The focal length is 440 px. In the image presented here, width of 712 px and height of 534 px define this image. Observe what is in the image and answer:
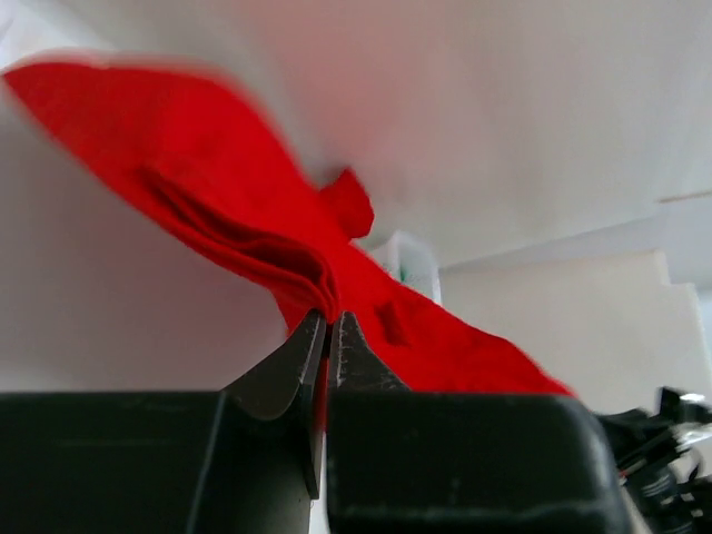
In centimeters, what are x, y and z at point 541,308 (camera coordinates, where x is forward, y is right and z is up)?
(95.9, 42.7, -8.3)

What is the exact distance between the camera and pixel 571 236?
0.972 metres

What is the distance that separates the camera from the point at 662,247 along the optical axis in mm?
1033

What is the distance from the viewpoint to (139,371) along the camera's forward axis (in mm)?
390

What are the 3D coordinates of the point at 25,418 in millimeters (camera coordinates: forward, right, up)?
(33, -25, -11)

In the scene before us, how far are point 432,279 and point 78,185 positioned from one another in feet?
2.317

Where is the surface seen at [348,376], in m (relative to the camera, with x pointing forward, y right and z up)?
(0.088, 0.000, -0.021)

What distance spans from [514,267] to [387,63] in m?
0.670

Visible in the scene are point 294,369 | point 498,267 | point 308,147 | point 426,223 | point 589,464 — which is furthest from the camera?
point 498,267

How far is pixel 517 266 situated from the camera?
3.308 feet

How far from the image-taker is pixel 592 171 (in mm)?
721

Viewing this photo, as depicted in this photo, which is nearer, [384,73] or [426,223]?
[384,73]

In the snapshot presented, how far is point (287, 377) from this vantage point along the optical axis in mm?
88

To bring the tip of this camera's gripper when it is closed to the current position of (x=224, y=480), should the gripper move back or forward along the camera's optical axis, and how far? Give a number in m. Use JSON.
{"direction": "back", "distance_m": 0.106}

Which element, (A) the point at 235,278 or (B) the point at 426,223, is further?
(B) the point at 426,223

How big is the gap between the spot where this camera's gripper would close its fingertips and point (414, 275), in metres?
0.776

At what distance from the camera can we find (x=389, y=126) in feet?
1.882

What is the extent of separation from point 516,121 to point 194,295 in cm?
46.9

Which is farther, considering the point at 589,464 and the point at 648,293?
the point at 648,293

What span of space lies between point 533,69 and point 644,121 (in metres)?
0.234

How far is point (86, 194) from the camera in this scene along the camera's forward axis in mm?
368

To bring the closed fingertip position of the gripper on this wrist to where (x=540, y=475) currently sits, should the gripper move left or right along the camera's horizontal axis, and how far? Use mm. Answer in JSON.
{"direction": "right", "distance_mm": 19}

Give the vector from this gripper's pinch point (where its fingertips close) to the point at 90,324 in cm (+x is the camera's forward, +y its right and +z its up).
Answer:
(20.7, -20.6, -2.7)

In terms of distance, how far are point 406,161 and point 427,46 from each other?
0.673ft

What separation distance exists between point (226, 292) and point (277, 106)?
23.0cm

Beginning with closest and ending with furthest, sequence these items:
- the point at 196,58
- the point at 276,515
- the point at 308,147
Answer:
the point at 276,515 → the point at 196,58 → the point at 308,147

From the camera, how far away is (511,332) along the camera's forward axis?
97.0cm
